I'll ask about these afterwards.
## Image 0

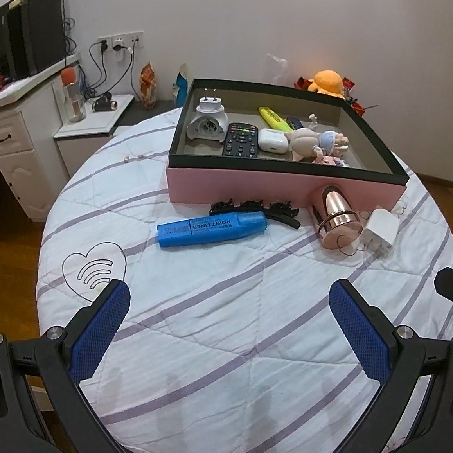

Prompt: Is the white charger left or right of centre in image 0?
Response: Right

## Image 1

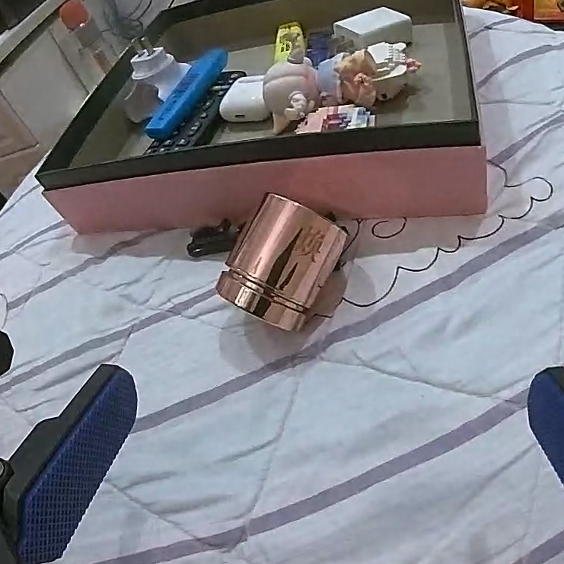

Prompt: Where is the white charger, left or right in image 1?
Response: Right

